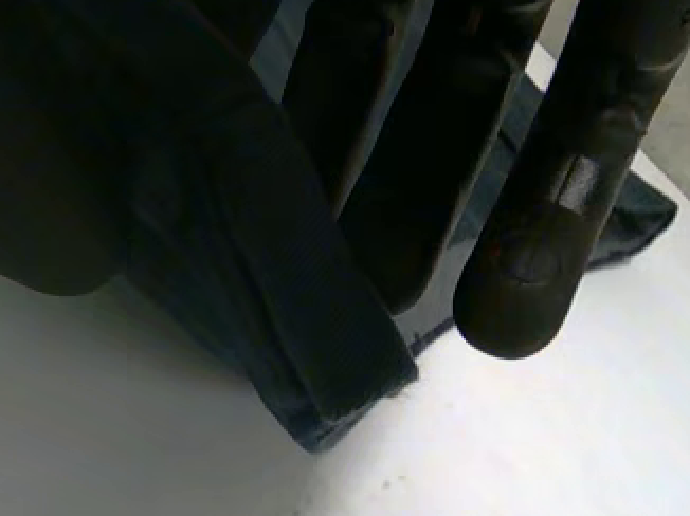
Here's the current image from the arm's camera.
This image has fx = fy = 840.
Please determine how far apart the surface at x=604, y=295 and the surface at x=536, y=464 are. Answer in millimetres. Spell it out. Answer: one hundred forty-eight millimetres
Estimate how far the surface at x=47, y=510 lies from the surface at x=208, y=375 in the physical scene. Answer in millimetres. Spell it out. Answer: fifty-three millimetres
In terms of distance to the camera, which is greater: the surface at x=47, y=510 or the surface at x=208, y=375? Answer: the surface at x=208, y=375
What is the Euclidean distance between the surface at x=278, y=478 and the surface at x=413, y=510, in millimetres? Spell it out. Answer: thirty-nine millimetres
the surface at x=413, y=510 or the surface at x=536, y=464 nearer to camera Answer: the surface at x=413, y=510
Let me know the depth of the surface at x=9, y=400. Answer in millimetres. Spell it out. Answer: one hundred forty millimetres
